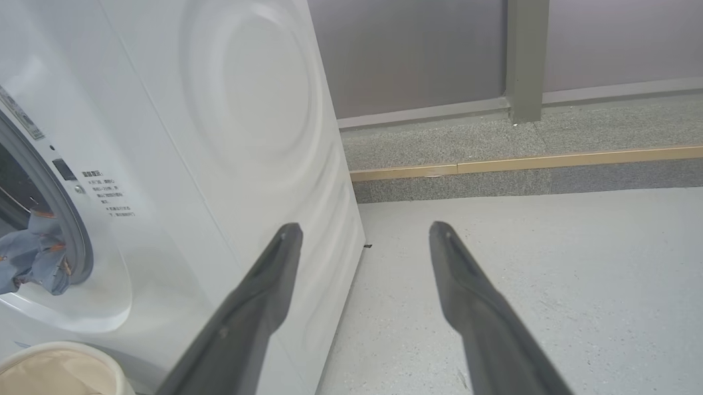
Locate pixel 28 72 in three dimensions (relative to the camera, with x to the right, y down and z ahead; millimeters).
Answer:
(-233, -90, 232)

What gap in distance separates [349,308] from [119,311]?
1.320 ft

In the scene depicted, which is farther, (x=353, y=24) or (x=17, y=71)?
(x=353, y=24)

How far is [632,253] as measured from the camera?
25.49 inches

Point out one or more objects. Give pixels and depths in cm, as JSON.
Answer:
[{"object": "blue cloth", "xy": [17, 265], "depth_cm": 44.5}, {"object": "washing machine", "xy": [222, 99], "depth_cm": 36.2}, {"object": "grey wall", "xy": [422, 20], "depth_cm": 96.1}]

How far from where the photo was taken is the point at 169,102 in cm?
29.9

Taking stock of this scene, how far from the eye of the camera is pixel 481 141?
3.120 ft

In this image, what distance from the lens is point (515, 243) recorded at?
0.745 meters

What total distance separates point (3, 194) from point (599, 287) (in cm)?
104.3

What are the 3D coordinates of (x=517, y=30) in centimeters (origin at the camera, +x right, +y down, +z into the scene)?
(47.2, -47.8, 88.0)

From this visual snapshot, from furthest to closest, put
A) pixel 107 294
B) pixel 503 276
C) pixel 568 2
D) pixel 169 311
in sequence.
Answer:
pixel 568 2, pixel 503 276, pixel 107 294, pixel 169 311

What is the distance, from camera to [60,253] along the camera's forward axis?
419 mm

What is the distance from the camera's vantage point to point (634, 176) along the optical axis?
78.1cm

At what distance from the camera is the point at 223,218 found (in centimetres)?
36.5

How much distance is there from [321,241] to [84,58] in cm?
42.7

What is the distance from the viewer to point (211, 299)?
13.75 inches

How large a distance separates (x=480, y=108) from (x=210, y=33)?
36.00 inches

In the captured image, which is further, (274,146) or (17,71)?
(274,146)
